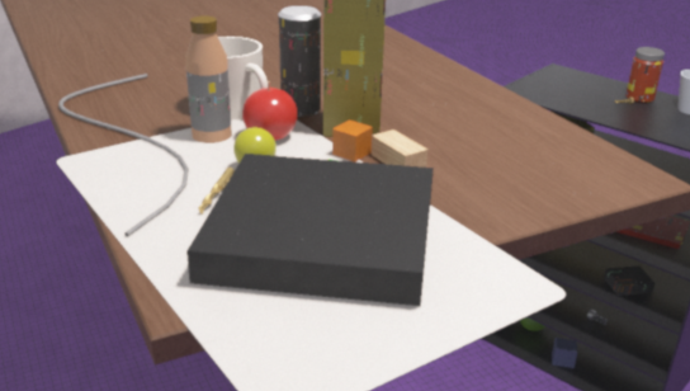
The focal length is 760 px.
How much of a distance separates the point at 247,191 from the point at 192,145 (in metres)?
0.205

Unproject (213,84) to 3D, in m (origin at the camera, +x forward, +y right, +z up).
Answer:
(0.891, -0.154, 0.130)

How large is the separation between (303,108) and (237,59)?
0.105m

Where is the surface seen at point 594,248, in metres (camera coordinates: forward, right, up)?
(1.926, 0.631, -0.134)

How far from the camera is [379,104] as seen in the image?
924 millimetres

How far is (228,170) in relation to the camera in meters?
0.838

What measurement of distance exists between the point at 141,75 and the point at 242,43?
0.618ft

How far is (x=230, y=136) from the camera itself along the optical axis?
93.9 cm

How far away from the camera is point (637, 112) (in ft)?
5.393

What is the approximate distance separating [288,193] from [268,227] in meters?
0.067

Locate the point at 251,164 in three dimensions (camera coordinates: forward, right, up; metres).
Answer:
(0.796, -0.098, 0.032)

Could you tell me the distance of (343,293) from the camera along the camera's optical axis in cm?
64.6

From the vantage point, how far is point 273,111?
89.6 cm

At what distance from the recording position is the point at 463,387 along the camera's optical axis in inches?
73.42

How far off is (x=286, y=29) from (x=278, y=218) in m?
0.337

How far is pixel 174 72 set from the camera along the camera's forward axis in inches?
45.13

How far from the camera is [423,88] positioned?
1.107m

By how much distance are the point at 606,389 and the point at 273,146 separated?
135.8cm
